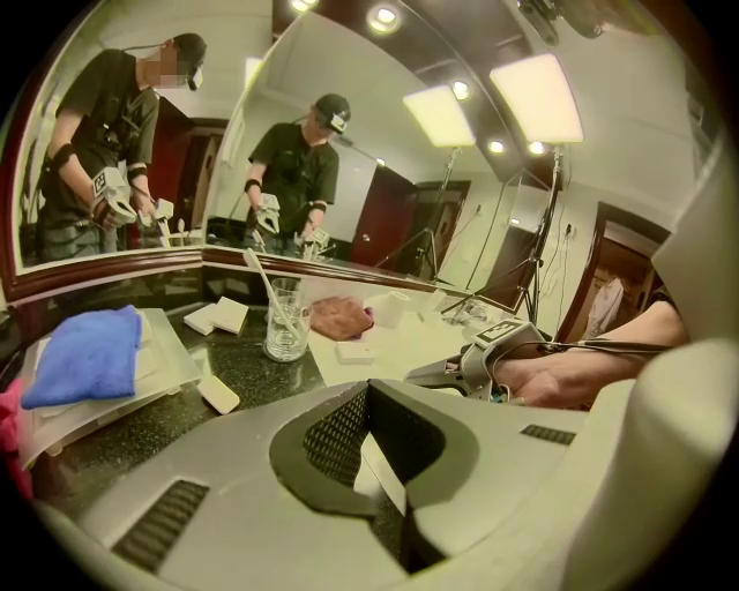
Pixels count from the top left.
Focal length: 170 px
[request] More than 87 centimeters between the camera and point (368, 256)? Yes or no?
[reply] Yes.
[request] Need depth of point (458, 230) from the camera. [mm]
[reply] About 1567 millimeters.
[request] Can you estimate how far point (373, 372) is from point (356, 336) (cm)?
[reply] About 11.3 centimeters.
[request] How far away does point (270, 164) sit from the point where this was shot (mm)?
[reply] About 738 millimeters.
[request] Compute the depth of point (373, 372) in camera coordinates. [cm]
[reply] About 32.8 centimeters.
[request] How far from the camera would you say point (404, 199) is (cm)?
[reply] About 203.3 centimeters.
